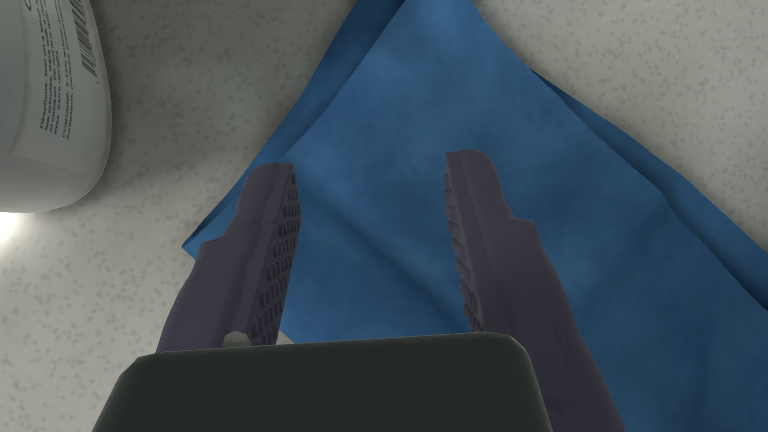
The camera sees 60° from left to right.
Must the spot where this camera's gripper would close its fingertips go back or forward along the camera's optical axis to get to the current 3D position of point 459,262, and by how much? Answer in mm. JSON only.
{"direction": "back", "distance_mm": 30}

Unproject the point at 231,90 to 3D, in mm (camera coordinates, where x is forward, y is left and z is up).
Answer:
(250, 57, 47)

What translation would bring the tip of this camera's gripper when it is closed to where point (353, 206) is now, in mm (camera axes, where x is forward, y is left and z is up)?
(77, 8, -4)

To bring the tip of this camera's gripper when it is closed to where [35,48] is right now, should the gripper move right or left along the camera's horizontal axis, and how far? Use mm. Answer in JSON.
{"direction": "left", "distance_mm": 83}

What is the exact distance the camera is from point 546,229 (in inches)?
10.30

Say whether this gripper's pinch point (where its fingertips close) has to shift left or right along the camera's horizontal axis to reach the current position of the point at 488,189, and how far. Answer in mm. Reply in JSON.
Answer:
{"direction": "right", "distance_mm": 26}

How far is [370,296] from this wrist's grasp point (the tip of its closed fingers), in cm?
7.2

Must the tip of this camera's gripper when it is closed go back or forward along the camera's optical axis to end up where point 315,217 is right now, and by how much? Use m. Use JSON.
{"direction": "forward", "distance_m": 0.064}

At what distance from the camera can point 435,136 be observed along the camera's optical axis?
25.5cm

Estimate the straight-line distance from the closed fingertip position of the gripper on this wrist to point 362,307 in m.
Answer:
0.07

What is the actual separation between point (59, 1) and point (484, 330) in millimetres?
162

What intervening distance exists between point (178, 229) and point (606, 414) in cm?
19.4

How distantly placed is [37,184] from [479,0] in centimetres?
17.5

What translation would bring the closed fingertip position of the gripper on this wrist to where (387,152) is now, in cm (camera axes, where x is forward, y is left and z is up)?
(8.3, -0.5, 1.7)

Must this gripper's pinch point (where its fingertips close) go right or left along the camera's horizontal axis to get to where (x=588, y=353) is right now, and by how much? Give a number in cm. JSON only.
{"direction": "right", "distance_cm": 3.2}

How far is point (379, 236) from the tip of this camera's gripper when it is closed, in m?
0.08

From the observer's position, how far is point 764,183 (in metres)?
0.28

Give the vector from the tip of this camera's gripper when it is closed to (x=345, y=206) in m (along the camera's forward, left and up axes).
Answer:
(0.076, 0.011, -0.004)

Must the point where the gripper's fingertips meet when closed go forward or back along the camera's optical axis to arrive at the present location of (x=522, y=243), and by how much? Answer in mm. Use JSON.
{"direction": "back", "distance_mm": 46}

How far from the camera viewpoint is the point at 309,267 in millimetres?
224
